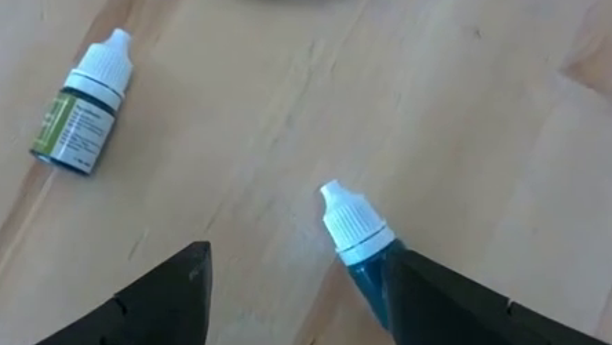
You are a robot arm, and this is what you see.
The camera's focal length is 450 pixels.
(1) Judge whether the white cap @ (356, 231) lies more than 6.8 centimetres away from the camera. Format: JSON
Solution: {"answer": true}
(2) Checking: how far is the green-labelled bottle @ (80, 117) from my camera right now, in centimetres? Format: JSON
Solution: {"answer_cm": 12.6}
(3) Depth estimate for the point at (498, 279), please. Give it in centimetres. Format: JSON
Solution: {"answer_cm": 15.3}
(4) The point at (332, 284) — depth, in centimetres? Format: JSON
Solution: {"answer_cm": 14.6}
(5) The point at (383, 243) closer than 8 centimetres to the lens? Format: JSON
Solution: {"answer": false}
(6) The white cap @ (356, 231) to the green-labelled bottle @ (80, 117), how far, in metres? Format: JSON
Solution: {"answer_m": 0.089}
